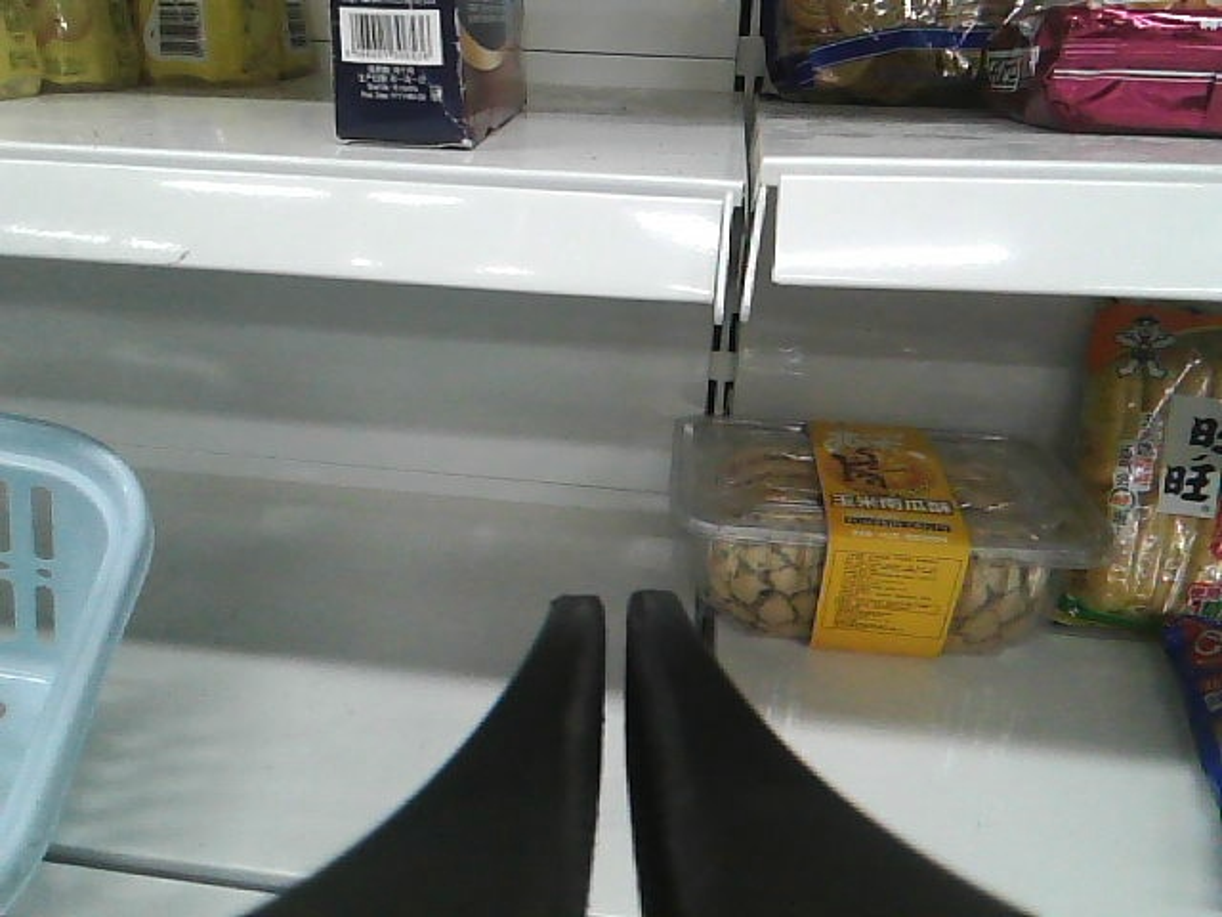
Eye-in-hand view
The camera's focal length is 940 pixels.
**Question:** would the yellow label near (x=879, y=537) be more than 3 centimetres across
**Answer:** Yes

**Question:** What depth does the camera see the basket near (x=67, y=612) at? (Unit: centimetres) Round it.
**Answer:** 38 centimetres

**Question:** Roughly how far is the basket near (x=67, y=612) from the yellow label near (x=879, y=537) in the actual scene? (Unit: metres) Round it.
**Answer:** 0.38 metres

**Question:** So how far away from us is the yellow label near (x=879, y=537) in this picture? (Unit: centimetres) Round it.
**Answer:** 50 centimetres

